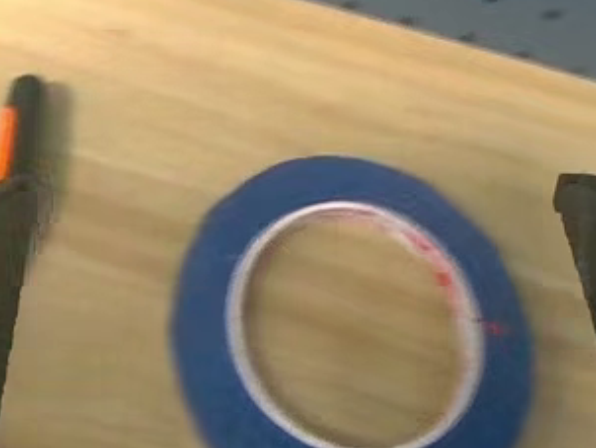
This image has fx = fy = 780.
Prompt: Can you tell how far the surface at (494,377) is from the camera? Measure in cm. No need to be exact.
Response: 25

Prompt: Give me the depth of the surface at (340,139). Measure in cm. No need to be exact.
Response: 28

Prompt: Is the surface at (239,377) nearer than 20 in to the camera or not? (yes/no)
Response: yes

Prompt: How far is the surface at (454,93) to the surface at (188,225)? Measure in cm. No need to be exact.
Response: 12

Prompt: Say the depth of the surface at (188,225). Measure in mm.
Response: 251

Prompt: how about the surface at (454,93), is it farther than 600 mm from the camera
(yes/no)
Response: no

